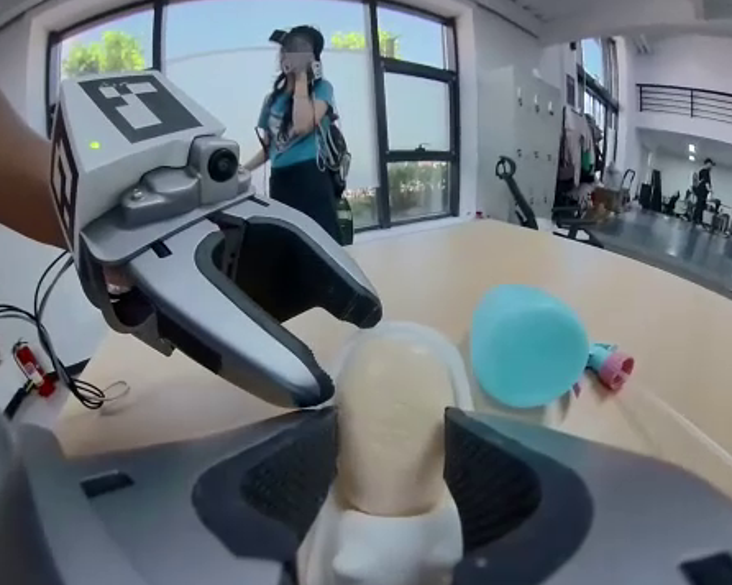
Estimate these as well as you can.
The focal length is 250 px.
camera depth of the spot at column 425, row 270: 16.7 inches.
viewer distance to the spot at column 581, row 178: 98.3 inches.
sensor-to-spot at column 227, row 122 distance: 59.7 inches.
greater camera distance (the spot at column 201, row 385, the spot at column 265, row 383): The spot at column 201, row 385.
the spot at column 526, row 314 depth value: 5.3 inches.
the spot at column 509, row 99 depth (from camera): 60.9 inches.
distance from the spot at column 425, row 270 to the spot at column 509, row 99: 87.1 inches.
